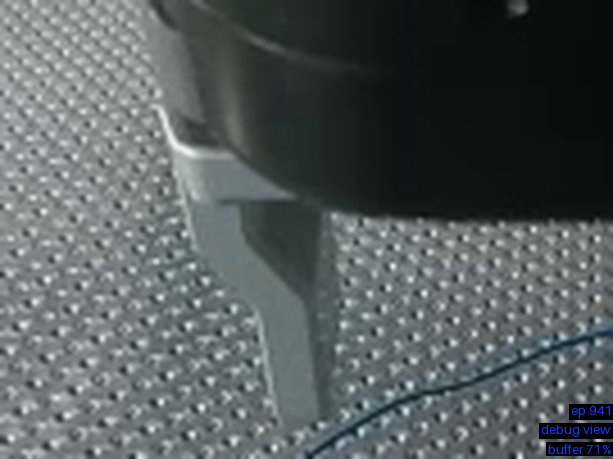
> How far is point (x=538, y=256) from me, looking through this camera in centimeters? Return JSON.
{"result_cm": 80.9}
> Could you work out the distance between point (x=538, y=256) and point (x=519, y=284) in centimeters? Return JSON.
{"result_cm": 3.2}
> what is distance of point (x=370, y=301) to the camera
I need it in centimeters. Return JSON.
{"result_cm": 76.2}
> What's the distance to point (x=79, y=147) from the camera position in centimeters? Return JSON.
{"result_cm": 86.6}
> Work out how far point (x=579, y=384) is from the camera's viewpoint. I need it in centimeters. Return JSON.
{"result_cm": 71.8}
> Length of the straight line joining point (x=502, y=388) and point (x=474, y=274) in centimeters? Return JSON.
{"result_cm": 9.8}
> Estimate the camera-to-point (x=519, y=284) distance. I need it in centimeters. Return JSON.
{"result_cm": 78.5}
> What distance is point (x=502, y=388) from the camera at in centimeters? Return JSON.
{"result_cm": 71.0}
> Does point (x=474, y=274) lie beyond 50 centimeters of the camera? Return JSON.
{"result": true}
